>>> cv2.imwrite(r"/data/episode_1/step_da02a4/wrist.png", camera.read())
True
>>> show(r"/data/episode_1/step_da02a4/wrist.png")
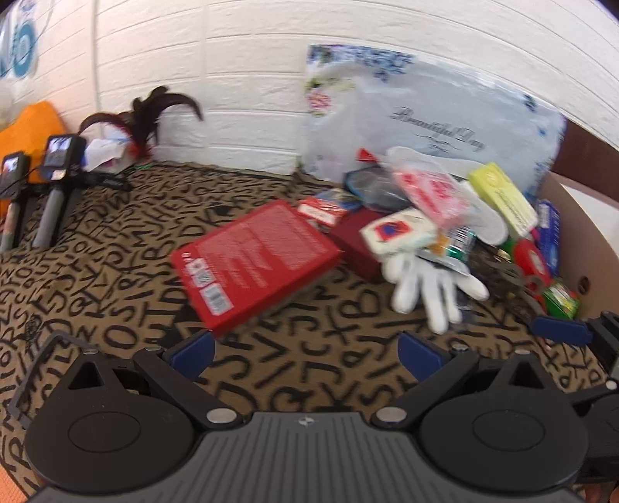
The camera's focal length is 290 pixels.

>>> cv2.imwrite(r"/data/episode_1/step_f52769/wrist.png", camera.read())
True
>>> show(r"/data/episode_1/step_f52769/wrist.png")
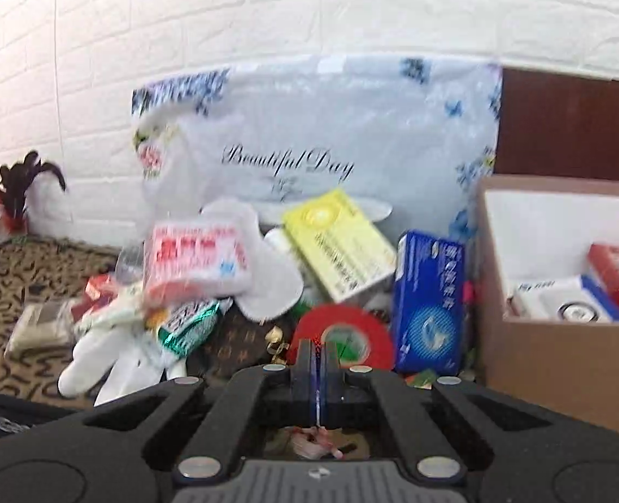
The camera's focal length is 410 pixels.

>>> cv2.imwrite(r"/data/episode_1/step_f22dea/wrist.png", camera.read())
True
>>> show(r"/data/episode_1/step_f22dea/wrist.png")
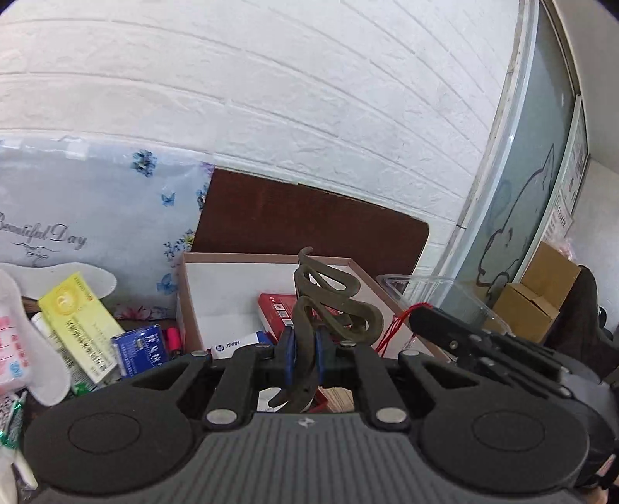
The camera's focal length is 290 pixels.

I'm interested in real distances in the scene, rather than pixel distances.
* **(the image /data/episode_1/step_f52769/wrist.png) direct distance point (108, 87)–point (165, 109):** 0.142 m.
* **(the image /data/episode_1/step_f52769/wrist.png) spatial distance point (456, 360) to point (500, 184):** 0.194 m.
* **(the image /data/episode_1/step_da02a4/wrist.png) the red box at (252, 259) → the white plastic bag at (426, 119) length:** 0.373 m.
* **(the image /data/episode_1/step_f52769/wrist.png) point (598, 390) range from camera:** 0.160 m.
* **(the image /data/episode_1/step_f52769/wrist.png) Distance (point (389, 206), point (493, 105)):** 0.153 m.
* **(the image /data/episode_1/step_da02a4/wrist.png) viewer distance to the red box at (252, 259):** 0.255 m.
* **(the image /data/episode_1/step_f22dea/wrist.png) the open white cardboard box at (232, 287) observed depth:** 0.426 m.
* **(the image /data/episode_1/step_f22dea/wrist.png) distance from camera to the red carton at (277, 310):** 0.430 m.
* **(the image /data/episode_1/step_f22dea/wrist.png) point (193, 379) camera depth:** 0.075 m.
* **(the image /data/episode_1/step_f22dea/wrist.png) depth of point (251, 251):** 0.426 m.
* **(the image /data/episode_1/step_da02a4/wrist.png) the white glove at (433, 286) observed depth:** 0.276 m.
